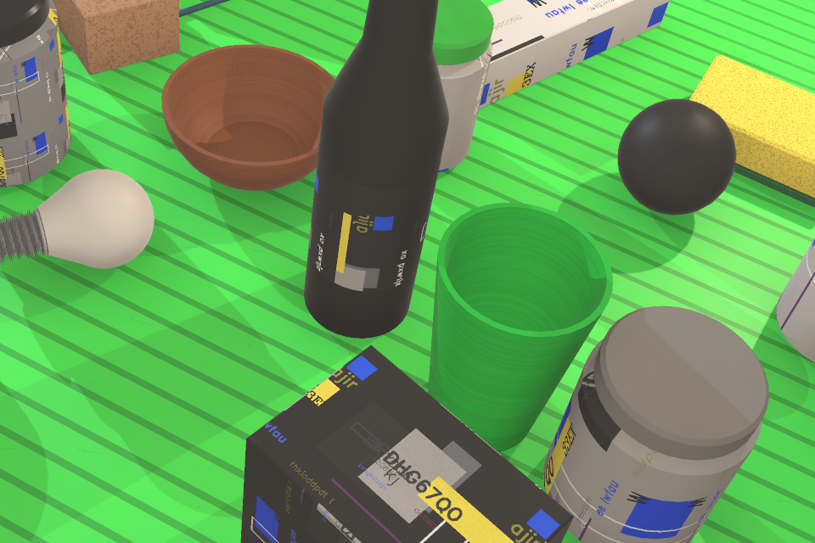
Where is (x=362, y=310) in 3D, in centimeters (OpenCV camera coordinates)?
(-2.4, 2.1, 60.9)

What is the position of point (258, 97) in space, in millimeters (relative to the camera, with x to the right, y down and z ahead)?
(-94, -110, 722)

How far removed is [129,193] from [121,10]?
16.5 centimetres

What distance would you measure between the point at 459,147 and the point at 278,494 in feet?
1.172

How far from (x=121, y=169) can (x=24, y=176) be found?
57mm

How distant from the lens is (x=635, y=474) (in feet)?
1.644

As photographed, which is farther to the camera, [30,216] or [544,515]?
[30,216]

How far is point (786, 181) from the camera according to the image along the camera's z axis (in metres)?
0.745

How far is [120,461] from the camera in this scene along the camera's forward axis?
557 millimetres

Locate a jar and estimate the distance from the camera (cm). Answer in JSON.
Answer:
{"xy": [655, 428], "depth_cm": 48.3}

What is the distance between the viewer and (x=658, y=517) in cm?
52.0

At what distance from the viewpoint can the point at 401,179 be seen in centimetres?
53.8

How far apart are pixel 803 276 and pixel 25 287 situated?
0.429 meters

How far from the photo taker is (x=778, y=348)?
0.663 meters

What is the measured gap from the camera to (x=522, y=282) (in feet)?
1.896

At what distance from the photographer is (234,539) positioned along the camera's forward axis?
1.765 ft

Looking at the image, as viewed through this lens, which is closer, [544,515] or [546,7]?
[544,515]

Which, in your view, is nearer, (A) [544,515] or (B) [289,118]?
(A) [544,515]

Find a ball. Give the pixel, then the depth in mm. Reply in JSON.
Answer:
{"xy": [677, 156], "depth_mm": 673}
